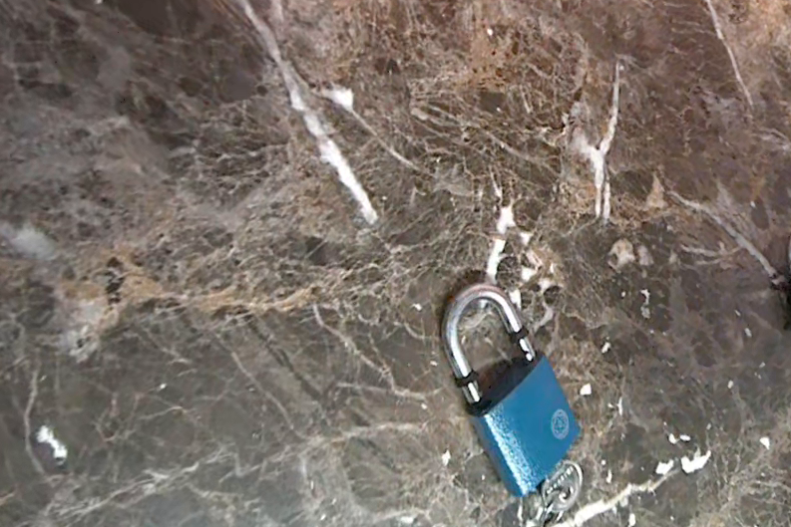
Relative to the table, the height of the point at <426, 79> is 0.000 m.
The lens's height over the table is 0.214 m.
